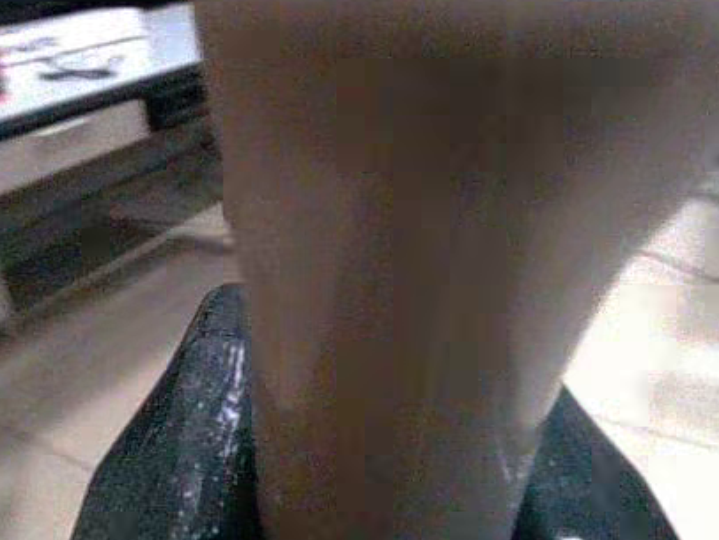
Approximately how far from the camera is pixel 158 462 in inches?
2.33

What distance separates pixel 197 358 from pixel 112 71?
35.13 inches

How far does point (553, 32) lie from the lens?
4.6 cm

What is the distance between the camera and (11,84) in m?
0.83

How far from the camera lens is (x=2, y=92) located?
80.0 cm

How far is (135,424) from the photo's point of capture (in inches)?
2.57

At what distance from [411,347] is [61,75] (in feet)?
3.03

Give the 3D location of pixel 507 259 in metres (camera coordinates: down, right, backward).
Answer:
(-0.001, 0.010, -0.054)

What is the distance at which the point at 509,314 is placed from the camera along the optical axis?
5.6 cm

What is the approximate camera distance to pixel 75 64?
0.90 m

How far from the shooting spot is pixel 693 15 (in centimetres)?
4.8

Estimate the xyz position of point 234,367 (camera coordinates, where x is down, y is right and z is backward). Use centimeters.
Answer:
(0.9, -1.2, -6.6)

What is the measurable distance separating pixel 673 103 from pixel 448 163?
1.7cm

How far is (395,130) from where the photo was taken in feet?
0.16

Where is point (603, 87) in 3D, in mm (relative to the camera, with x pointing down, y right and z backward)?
(-12, 16, -49)

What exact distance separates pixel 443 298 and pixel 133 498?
0.03 m
